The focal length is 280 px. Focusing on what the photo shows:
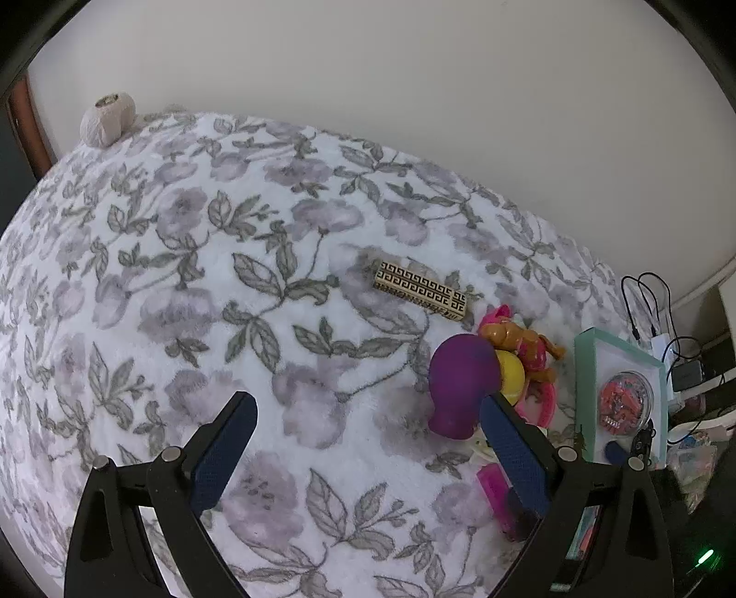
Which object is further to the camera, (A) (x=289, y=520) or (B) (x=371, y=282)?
(B) (x=371, y=282)

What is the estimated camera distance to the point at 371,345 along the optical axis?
0.21 m

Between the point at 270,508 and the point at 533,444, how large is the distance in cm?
16.8

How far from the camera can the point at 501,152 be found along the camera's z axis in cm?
30.1

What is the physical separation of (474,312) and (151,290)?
0.29 meters

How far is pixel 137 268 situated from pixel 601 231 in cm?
62.2

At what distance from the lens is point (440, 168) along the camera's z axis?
0.32m

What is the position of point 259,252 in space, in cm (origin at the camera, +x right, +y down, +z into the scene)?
(-9.2, -5.4, 22.7)

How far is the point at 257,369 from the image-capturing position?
0.19 metres

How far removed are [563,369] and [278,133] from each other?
0.44 meters

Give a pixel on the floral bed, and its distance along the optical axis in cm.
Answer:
(193, 258), 21.4 cm

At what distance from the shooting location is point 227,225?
0.23 metres

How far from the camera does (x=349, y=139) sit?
31.9cm

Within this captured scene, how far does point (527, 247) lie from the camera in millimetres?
295

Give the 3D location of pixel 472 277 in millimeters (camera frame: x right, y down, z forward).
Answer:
(100, -36, 255)

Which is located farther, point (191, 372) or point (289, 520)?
point (191, 372)

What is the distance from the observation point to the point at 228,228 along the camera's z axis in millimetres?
232

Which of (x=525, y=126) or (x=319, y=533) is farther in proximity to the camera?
(x=525, y=126)
